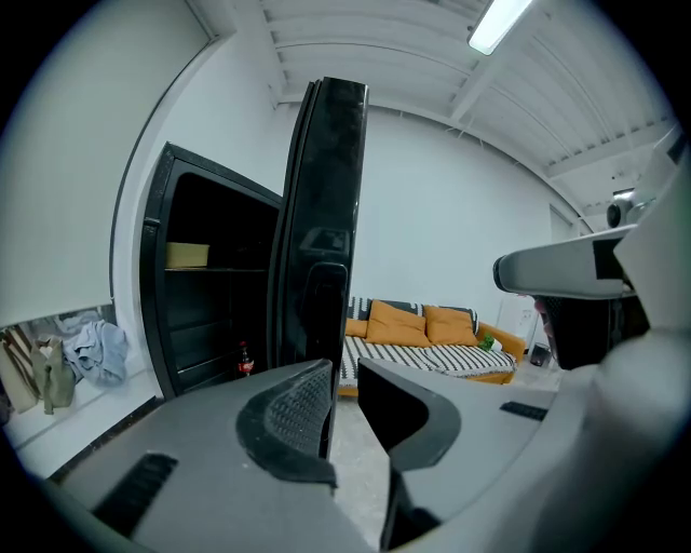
- The point at [487, 332] vs the small bottle at [246, 363]: how much deeper into the scene is the first?
- approximately 0.74 m
- please estimate depth for the point at [485, 186]
- approximately 1.44 m
- The point at [427, 261] is how far from the camera?
- approximately 1.52 m
- the depth at the point at [457, 164]?
- approximately 1.41 m
